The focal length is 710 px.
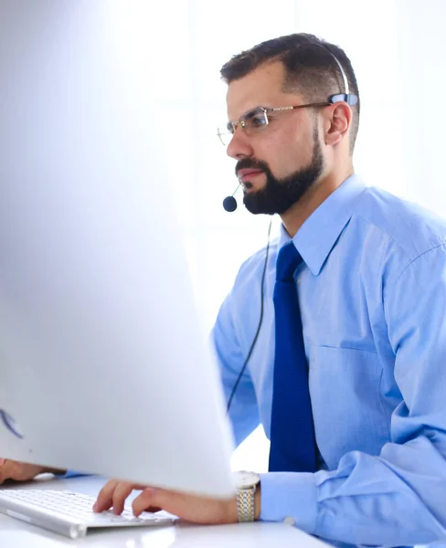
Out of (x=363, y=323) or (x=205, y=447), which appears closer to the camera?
(x=205, y=447)

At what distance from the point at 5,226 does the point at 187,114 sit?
2.14 meters

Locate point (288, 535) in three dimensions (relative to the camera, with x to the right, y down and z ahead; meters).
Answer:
(0.08, 0.31, 0.84)

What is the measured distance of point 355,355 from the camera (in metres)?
1.24

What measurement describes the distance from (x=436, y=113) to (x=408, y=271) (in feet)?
5.33

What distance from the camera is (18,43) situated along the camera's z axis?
0.47 meters

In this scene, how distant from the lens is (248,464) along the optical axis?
2.52 m

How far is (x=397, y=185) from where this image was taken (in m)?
2.61

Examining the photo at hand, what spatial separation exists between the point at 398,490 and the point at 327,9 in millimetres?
2094

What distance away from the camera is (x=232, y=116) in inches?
60.2

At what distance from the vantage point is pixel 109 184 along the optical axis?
1.57ft

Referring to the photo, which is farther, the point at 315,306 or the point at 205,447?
the point at 315,306

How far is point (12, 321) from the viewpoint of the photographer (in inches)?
24.2

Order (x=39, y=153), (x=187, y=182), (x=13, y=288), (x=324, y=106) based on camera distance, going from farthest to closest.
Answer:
1. (x=187, y=182)
2. (x=324, y=106)
3. (x=13, y=288)
4. (x=39, y=153)

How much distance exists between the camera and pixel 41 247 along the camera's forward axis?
0.54 metres

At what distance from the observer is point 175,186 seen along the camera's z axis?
462 mm

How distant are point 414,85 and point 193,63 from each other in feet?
2.69

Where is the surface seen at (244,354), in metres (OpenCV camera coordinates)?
(0.05, 0.18, 1.60)

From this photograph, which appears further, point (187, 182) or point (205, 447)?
point (187, 182)

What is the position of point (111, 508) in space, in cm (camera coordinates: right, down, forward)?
(-15, 31, 94)

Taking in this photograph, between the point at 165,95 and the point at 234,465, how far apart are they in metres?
1.37

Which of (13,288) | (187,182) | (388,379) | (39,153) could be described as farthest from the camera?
(187,182)

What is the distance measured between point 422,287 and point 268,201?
47 cm
